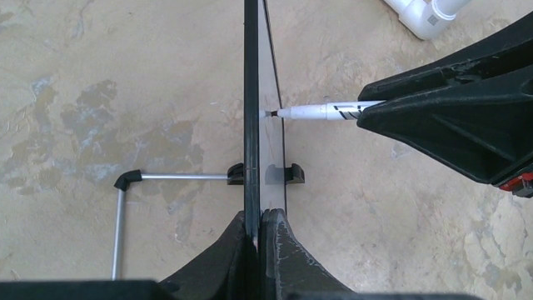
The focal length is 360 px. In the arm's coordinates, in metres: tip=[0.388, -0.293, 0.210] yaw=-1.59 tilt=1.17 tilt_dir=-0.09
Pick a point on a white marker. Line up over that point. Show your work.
White marker: at (341, 111)
Spot straight below the gripper: (234, 248)
Offset right in the picture ≈ 0.045 m
Offset up in the picture ≈ 0.063 m
Picture right, in the arm's axes = (cos(yaw), sin(yaw)) = (cos(-1.59), sin(-1.59)) = (-0.019, -1.000)
Picture up, in the arm's axes = (-sin(yaw), cos(yaw)) = (1.000, -0.019)
Move = offset right × picture right + offset up × picture up = 0.045 × (-0.019, -1.000) + 0.063 × (1.000, -0.019) = (0.062, -0.046) m
Goal = tip + move = (0.388, -0.293) + (0.062, -0.046) = (0.450, -0.339) m
Distance to move = √(0.062² + (-0.046)²) = 0.077 m
Lined up before moving (within 0.02 m)? 0.077 ≥ 0.02, so no
